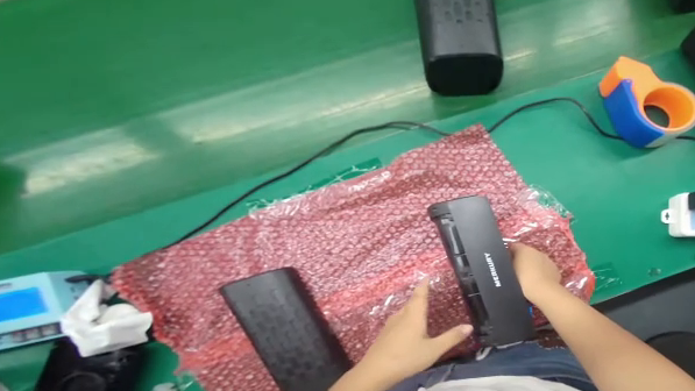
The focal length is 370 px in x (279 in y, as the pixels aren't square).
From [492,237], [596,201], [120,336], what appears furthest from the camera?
[120,336]

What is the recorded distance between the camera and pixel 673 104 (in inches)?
16.27

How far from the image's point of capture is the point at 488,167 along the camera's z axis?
491mm

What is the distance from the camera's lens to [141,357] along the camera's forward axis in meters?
0.572

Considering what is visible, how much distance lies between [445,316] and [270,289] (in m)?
0.224

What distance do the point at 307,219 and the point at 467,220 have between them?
0.230 metres

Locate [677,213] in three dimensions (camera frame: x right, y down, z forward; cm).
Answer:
(42.9, 1.5, 38.7)

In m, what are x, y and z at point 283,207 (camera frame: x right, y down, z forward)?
(-0.077, 0.024, 0.559)

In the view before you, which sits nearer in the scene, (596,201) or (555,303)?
(555,303)

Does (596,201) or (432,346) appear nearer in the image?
(432,346)

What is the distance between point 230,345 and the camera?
0.536 m

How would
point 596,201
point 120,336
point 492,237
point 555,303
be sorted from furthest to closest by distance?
point 120,336 > point 596,201 > point 492,237 > point 555,303

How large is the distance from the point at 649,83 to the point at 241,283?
0.611 metres

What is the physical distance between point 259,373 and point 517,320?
36.3cm

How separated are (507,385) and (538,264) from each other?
7.02 inches

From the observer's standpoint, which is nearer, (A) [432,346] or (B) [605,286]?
(A) [432,346]

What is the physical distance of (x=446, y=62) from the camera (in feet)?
1.552

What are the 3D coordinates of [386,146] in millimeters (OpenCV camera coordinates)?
(55, -87, 544)

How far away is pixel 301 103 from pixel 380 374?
0.470 m

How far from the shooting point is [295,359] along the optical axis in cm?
47.6

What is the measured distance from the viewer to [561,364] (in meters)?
0.328

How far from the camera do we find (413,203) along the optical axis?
507 millimetres

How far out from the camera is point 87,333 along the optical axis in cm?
53.8
